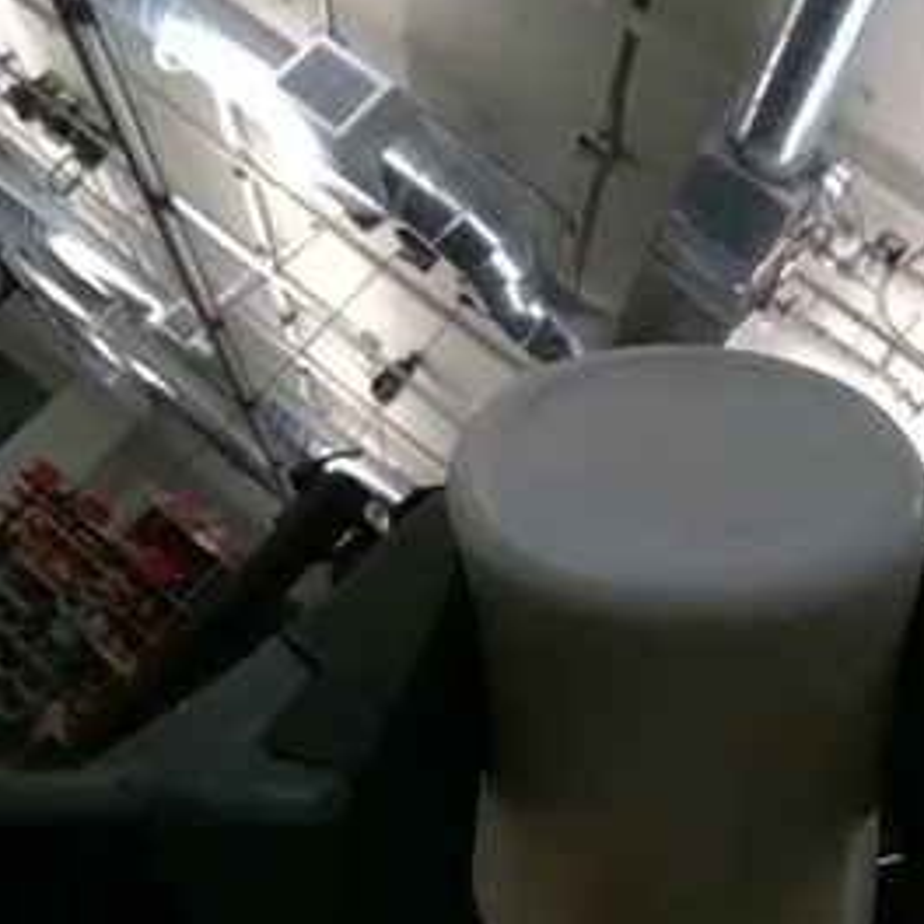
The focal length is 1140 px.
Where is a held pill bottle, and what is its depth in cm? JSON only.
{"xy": [684, 635], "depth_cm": 8.2}
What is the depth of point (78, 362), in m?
5.622
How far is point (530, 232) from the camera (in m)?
4.116
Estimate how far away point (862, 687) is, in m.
0.089
